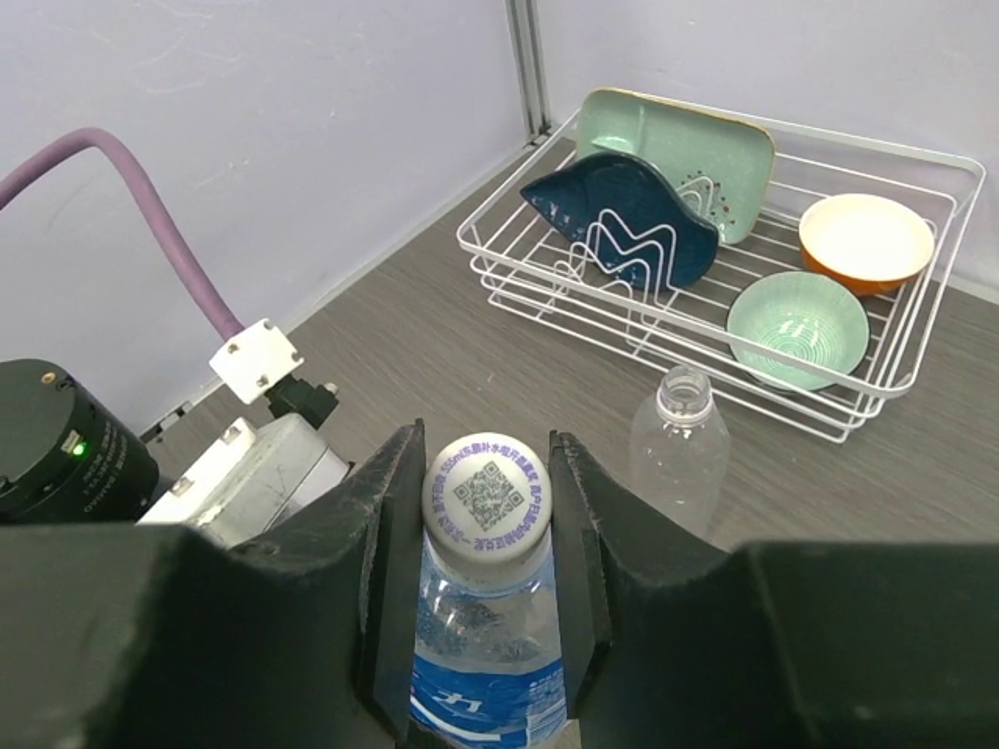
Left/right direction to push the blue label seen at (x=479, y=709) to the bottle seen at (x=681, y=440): right.
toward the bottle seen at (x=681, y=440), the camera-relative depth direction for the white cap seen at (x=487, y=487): farther
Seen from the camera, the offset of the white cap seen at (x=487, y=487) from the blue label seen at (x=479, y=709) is 3 millimetres to the right, 67 millimetres up and 39 millimetres back.
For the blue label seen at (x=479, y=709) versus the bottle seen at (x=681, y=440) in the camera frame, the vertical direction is down.
